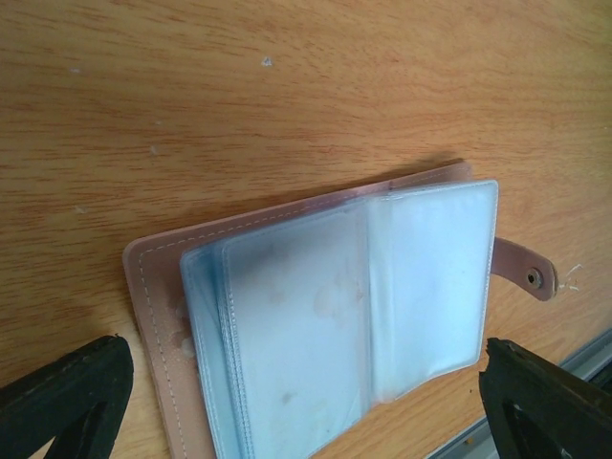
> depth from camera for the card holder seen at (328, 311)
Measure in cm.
~13.2 centimetres.
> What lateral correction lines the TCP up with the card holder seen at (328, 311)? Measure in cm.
0.8 centimetres to the right.
